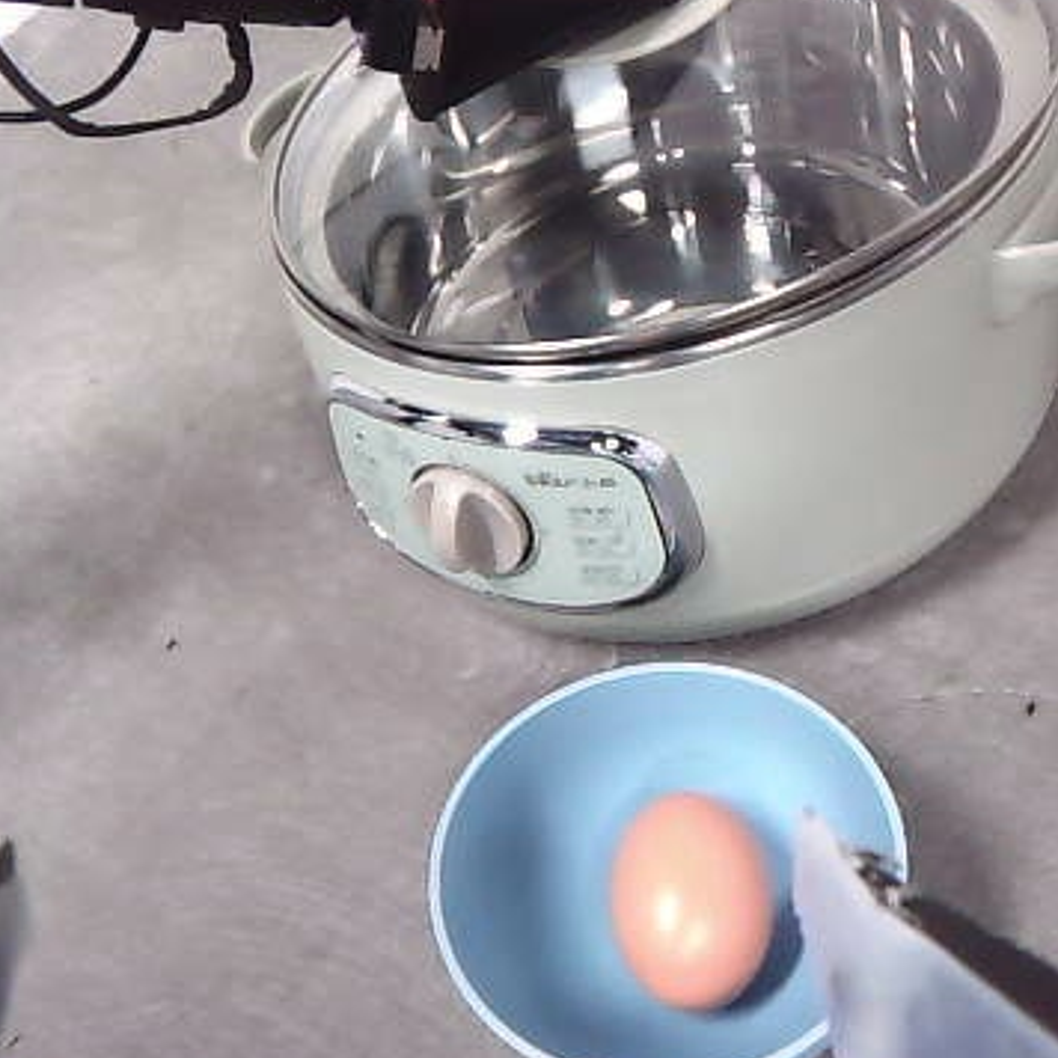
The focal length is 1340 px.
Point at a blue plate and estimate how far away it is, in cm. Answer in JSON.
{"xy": [491, 890], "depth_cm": 37.1}
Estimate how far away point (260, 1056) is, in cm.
40.1
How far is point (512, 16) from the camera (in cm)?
40.6
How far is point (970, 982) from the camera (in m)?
0.10
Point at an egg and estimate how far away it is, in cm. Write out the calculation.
Position in the image: (693, 901)
Opposite edges: (692, 792), (692, 1008)
Size in the image = 1008 − 792 = 216 px
Physical size ≈ 5.9 cm
Depth = focal length × physical size / size in the image = 1340 × 5.9 / 216 = 36.6 cm
